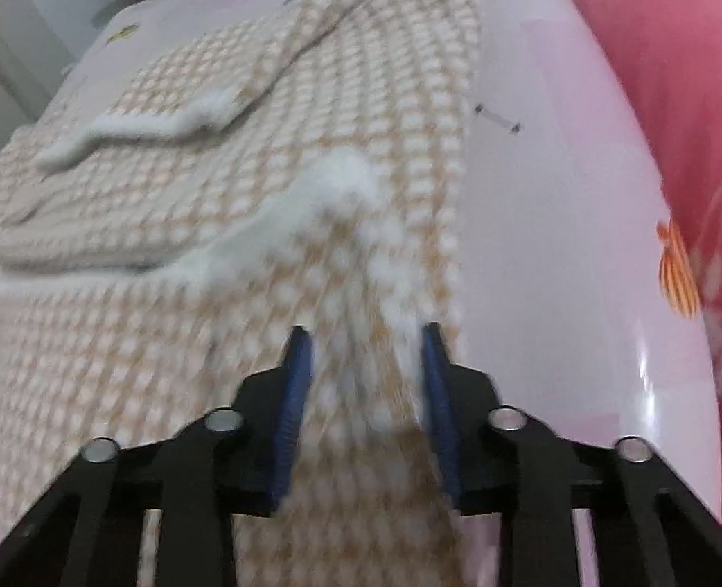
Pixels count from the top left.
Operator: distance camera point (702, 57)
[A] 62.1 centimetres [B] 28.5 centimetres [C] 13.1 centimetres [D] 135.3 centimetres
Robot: [C] 13.1 centimetres
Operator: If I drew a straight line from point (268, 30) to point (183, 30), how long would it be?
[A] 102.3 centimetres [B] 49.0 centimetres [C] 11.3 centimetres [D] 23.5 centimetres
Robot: [D] 23.5 centimetres
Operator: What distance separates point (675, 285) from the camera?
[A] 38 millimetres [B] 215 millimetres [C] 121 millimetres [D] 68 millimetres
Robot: [C] 121 millimetres
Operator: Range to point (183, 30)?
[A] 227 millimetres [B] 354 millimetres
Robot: [B] 354 millimetres
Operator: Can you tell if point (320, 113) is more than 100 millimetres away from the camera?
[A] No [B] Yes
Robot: [B] Yes
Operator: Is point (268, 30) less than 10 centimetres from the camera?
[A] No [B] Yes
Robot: [A] No
